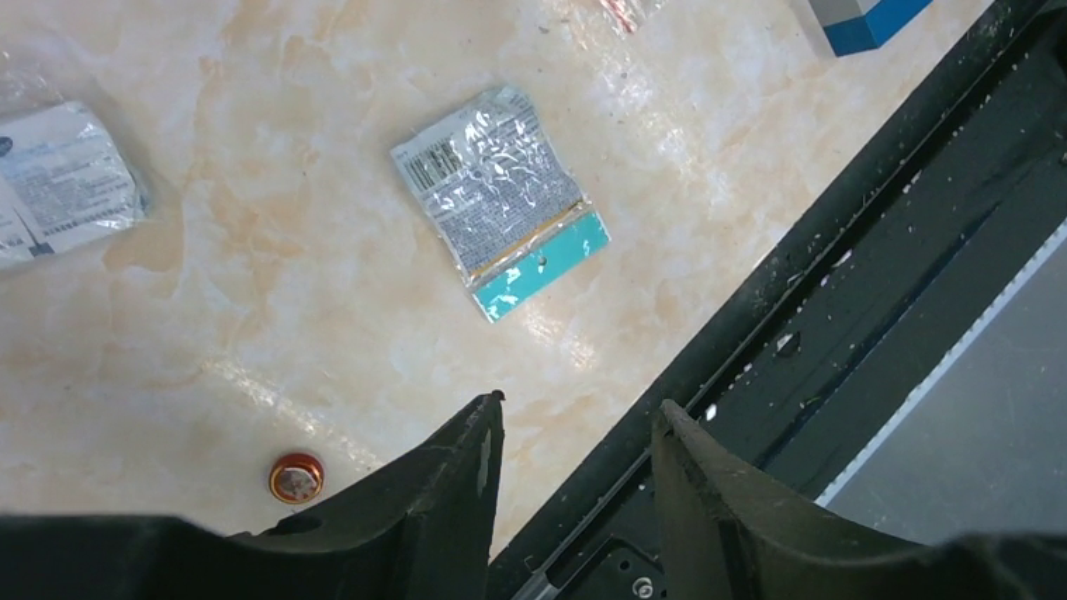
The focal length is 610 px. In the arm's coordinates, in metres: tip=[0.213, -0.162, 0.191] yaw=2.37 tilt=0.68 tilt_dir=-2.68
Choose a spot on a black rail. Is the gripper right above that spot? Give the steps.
Black rail: at (839, 283)
Going straight down, the gripper lands at: (483, 299)
Gap right in the image ≈ 0.224 m
Gap up in the image ≈ 0.000 m
Image right, in the arm's axes = (cos(yaw), sin(yaw)) = (cos(2.37), sin(2.37)) = (-0.717, 0.697)
Image up, in the arm's axes = (-sin(yaw), cos(yaw)) = (-0.697, -0.717)
Move = gap right * image right + gap up * image up = 0.224 * (-0.717, 0.697) + 0.000 * (-0.697, -0.717) = (-0.161, 0.156) m
Goal = tip + move = (0.213, -0.162) + (-0.161, 0.156) = (0.052, -0.006) m
Distance to move = sqrt((-0.161)^2 + 0.156^2) = 0.224 m
Lined up (within 0.02 m)? 0.224 >= 0.02, so no
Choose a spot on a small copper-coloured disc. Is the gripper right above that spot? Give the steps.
Small copper-coloured disc: at (298, 479)
Going straight down, the gripper lands at: (483, 299)
Gap right in the image ≈ -0.096 m
Gap up in the image ≈ -0.089 m
Image right, in the arm's axes = (cos(yaw), sin(yaw)) = (cos(2.37), sin(2.37)) = (-0.717, 0.697)
Image up, in the arm's axes = (-sin(yaw), cos(yaw)) = (-0.697, -0.717)
Move = gap right * image right + gap up * image up = -0.096 * (-0.717, 0.697) + (-0.089) * (-0.697, -0.717) = (0.131, -0.003) m
Goal = tip + move = (0.213, -0.162) + (0.131, -0.003) = (0.344, -0.165) m
Distance to move = sqrt(0.131^2 + (-0.003)^2) = 0.131 m
Lined up (within 0.02 m)? 0.131 >= 0.02, so no
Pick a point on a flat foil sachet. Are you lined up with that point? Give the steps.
Flat foil sachet: at (499, 204)
Going straight down, the gripper lands at: (483, 299)
Gap right in the image ≈ 0.008 m
Gap up in the image ≈ 0.048 m
Image right, in the arm's axes = (cos(yaw), sin(yaw)) = (cos(2.37), sin(2.37)) = (-0.717, 0.697)
Image up, in the arm's axes = (-sin(yaw), cos(yaw)) = (-0.697, -0.717)
Move = gap right * image right + gap up * image up = 0.008 * (-0.717, 0.697) + 0.048 * (-0.697, -0.717) = (-0.039, -0.029) m
Goal = tip + move = (0.213, -0.162) + (-0.039, -0.029) = (0.174, -0.191) m
Distance to move = sqrt((-0.039)^2 + (-0.029)^2) = 0.049 m
Lined up (within 0.02 m)? 0.049 >= 0.02, so no
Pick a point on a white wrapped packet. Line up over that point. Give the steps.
White wrapped packet: at (51, 183)
Going straight down, the gripper lands at: (483, 299)
Gap right in the image ≈ -0.174 m
Gap up in the image ≈ 0.057 m
Image right, in the arm's axes = (cos(yaw), sin(yaw)) = (cos(2.37), sin(2.37)) = (-0.717, 0.697)
Image up, in the arm's axes = (-sin(yaw), cos(yaw)) = (-0.697, -0.717)
Move = gap right * image right + gap up * image up = -0.174 * (-0.717, 0.697) + 0.057 * (-0.697, -0.717) = (0.085, -0.162) m
Goal = tip + move = (0.213, -0.162) + (0.085, -0.162) = (0.298, -0.324) m
Distance to move = sqrt(0.085^2 + (-0.162)^2) = 0.183 m
Lined up before the move (within 0.02 m)? 0.183 >= 0.02, so no
